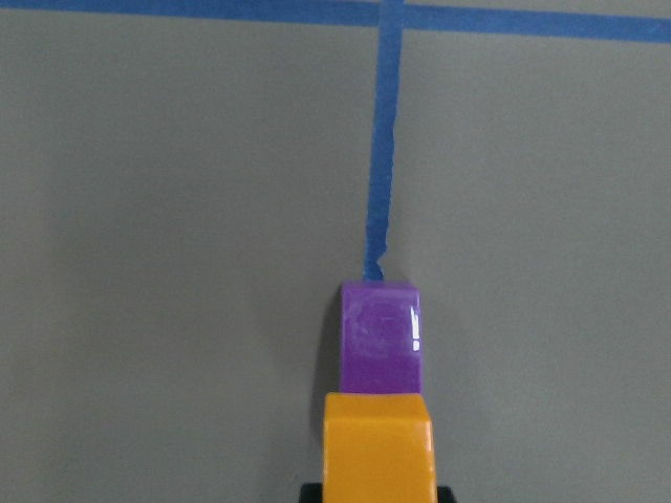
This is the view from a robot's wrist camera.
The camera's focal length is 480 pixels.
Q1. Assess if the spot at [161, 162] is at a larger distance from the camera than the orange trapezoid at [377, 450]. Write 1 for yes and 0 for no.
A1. 1

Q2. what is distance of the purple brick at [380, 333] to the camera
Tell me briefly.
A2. Somewhere near 18.6 centimetres.

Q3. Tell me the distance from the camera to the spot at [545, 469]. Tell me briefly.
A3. 21.8 centimetres.

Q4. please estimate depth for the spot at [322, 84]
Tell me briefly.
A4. 20.4 centimetres or so.

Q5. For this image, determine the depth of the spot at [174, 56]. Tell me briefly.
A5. It's 20.4 centimetres away.

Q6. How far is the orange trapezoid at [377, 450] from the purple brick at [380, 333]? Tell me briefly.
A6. My estimate is 5.8 centimetres.

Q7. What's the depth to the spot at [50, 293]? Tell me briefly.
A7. 21.4 centimetres, roughly.

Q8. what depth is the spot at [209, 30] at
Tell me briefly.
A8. 20.3 centimetres, roughly.

